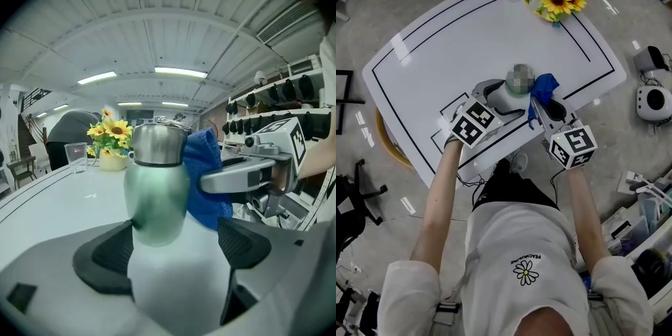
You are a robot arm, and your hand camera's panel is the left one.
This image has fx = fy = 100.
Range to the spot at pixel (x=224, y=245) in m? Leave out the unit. 0.064
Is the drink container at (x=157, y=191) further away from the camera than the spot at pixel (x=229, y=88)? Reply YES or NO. NO
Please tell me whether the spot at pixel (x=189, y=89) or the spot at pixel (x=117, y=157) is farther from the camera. spot at pixel (x=189, y=89)
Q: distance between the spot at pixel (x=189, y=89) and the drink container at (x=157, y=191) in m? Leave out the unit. 4.362
